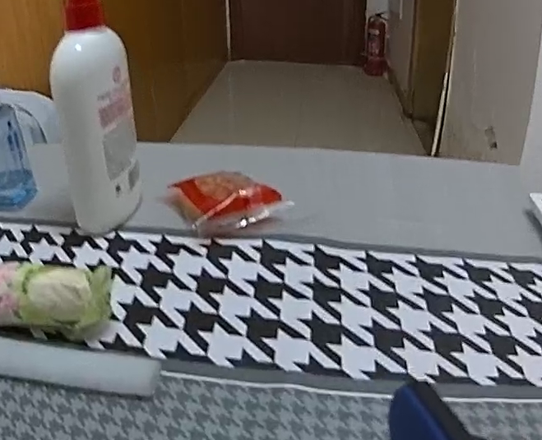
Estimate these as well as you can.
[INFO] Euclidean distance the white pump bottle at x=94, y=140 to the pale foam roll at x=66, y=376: 0.160 m
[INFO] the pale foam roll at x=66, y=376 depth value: 0.231 m
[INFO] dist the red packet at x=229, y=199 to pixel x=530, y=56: 1.143 m
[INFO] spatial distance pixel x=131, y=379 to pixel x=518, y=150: 1.291 m
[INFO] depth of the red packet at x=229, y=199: 0.351 m
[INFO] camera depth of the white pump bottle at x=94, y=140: 0.318 m
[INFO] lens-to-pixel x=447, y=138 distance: 1.976 m
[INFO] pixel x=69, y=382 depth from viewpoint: 0.230 m
